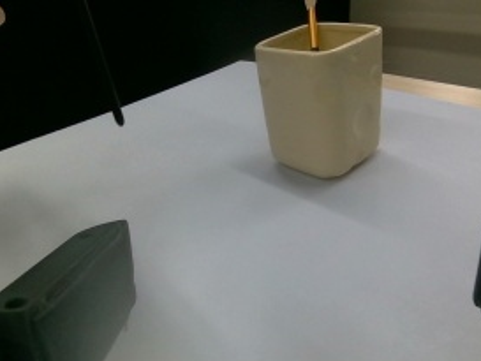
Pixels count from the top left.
How wide should I open the fingers to get around the cup? [centimeters]
9.6 cm

Looking at this photo, what's the depth of the cup? [centimeters]
27.7 cm

